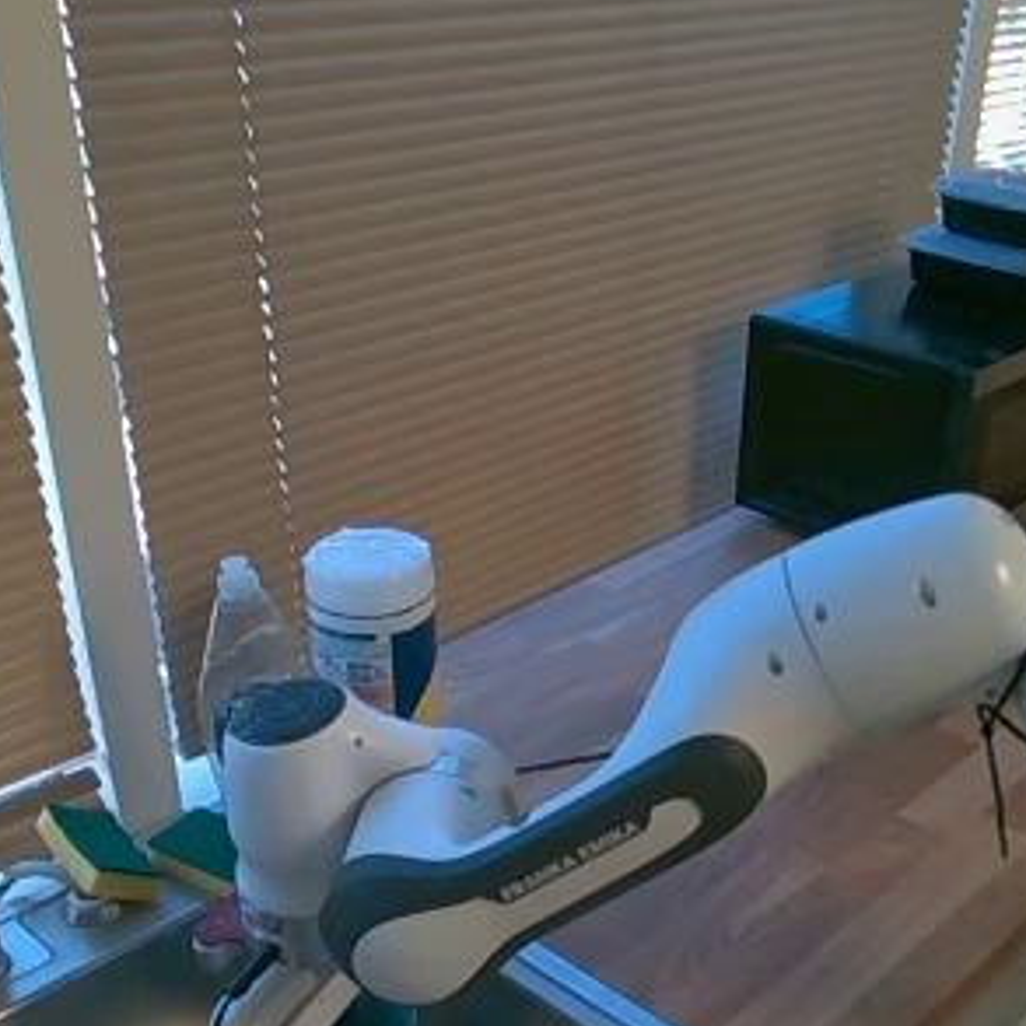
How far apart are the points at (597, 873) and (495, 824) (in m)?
0.096
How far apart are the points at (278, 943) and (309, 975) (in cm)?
3.9
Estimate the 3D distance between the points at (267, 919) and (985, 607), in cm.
45.9
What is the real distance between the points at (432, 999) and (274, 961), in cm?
15.2
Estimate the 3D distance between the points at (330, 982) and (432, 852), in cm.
21.7
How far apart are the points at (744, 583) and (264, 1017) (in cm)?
39.6
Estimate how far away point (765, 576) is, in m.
0.739
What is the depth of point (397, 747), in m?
0.827
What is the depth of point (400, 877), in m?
0.751
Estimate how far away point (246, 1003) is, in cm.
87.4
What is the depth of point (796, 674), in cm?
71.5
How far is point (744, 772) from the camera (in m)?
0.716
